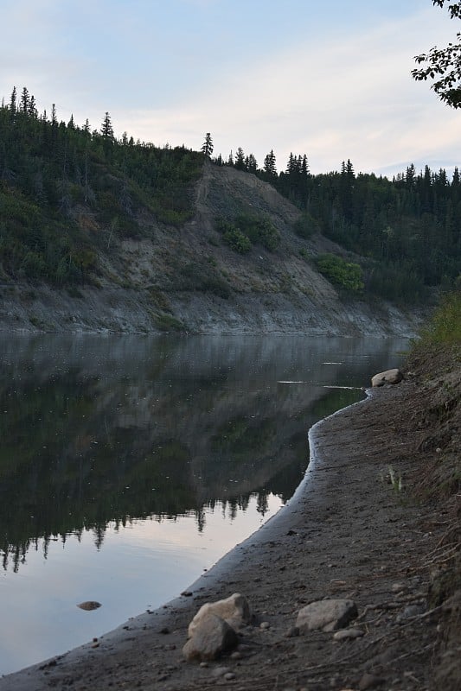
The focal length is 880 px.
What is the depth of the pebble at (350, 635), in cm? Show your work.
Opposite edges: (332, 637), (363, 632)
Physical size ≈ 22.2 cm
Size in pixels = √((363 - 332)² + (637 - 632)²) = 31 px
Distance from the camera = focal length × physical size / size in pixels = 880 × 22.2 / 31 = 630.2 cm
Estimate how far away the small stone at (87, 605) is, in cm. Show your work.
Opposite edges: (77, 606), (101, 606)
Physical size ≈ 24.1 cm
Size in pixels = 101 - 77 = 24 px
Distance from the camera = focal length × physical size / size in pixels = 880 × 24.1 / 24 = 883.7 cm
